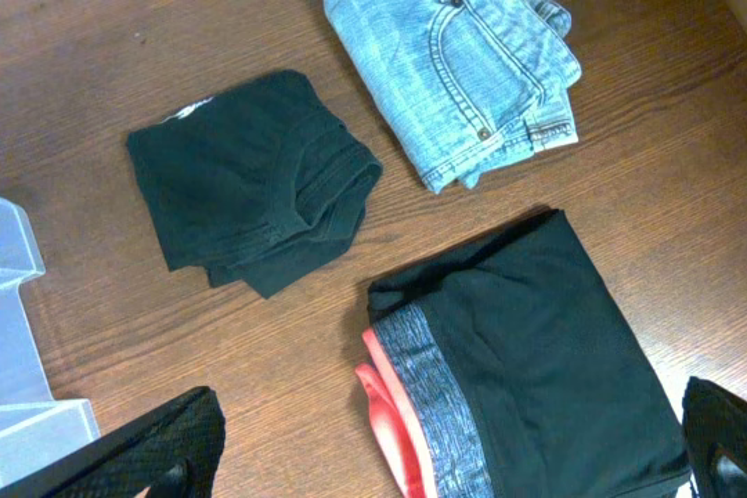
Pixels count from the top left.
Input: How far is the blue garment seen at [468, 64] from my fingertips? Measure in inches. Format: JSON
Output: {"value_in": 12.3}
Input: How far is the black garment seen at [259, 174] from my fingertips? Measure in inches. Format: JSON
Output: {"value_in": 11.3}
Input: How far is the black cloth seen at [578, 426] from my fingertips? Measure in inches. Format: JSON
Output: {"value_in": 10.6}
